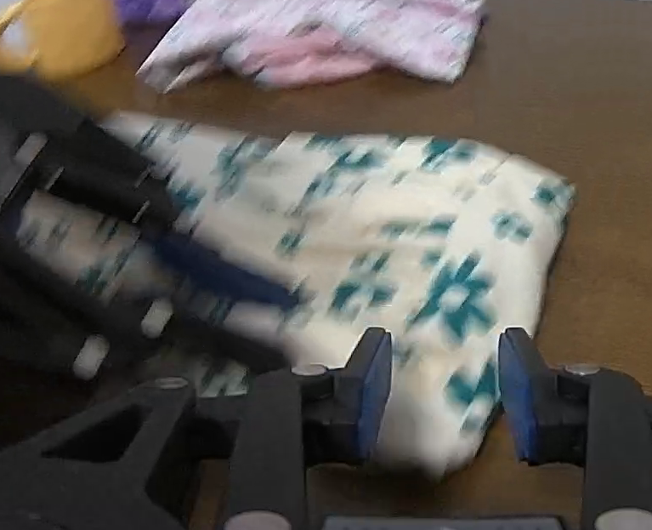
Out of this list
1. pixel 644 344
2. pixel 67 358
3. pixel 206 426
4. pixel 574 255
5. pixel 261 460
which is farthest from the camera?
pixel 574 255

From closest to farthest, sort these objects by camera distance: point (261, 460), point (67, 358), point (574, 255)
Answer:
point (261, 460), point (67, 358), point (574, 255)

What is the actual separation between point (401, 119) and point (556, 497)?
0.267 meters

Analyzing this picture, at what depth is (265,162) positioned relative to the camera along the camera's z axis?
31.2cm

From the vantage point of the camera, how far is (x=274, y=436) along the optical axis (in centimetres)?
8.3

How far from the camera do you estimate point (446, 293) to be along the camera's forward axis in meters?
0.209

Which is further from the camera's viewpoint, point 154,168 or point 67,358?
point 154,168

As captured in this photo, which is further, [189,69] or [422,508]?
[189,69]

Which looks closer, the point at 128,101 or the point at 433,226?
the point at 433,226

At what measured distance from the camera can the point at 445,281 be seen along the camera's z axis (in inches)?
8.36

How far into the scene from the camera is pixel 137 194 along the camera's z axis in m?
0.221

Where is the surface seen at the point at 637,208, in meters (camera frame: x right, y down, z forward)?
(0.150, -0.025, 0.280)

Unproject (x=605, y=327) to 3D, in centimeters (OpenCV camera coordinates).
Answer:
(10.5, 2.6, 22.4)

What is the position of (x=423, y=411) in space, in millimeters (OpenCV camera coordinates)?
(28, 43, 182)

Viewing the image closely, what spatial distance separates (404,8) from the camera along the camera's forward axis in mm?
445

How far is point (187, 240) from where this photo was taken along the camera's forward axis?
0.225m

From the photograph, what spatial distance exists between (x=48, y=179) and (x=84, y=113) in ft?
0.125

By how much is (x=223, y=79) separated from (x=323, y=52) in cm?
8.6

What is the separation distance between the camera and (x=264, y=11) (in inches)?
19.71

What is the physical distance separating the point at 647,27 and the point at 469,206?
394mm

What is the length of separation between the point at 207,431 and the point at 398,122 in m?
0.314

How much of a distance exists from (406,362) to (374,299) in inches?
1.22

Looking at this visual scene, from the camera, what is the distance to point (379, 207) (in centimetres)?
24.7
